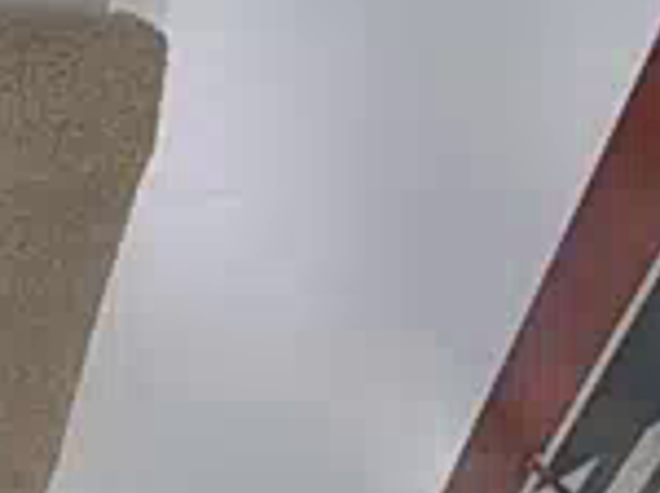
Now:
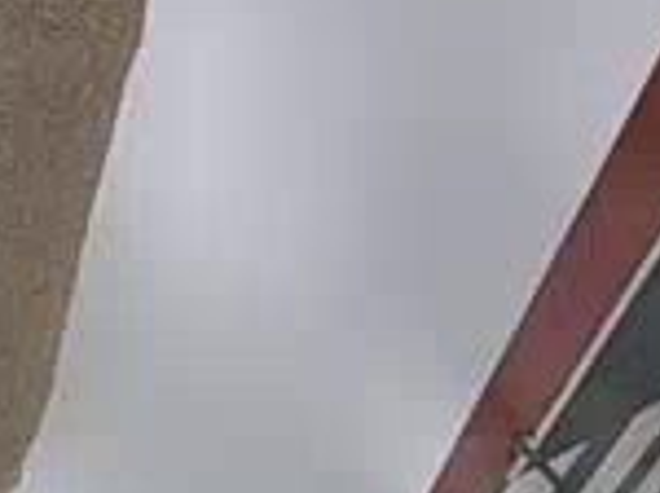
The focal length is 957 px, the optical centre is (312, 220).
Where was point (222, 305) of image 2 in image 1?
[219, 303]
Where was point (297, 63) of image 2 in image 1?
[286, 50]
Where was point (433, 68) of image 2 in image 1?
[425, 55]
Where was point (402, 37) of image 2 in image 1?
[392, 23]
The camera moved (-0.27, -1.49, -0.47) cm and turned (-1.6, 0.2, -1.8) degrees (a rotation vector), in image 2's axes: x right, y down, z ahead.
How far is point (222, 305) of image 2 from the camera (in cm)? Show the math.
Match in image 1: (219, 303)
Lens distortion: small
With the camera's turn undone = (219, 303) rotated by (1.6, -0.2, 1.8) degrees = (214, 273)
Parallax in y = 273 - 305 = -32 px
Pixels from centre = 273 - 220 = 53 px
Depth = (focal length × move down - pixels from centre × move ahead) / parallax = (957 × (-1.49) - 53 × (-0.47)) / (-32) = (-1425.93 - (-24.91)) / (-32) = -1401.02 / (-32) = 43.8 cm
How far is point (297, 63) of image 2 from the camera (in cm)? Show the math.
Match in image 1: (286, 50)
Lens distortion: small
With the camera's turn undone = (286, 50) rotated by (1.6, -0.2, 1.8) degrees = (288, 21)
Parallax in y = 21 - 63 = -42 px
Pixels from centre = 21 - 220 = -199 px
Depth = (focal length × move down - pixels from centre × move ahead) / parallax = (957 × (-1.49) - (-199) × (-0.47)) / (-42) = (-1425.93 - 93.53) / (-42) = -1519.46 / (-42) = 36.2 cm
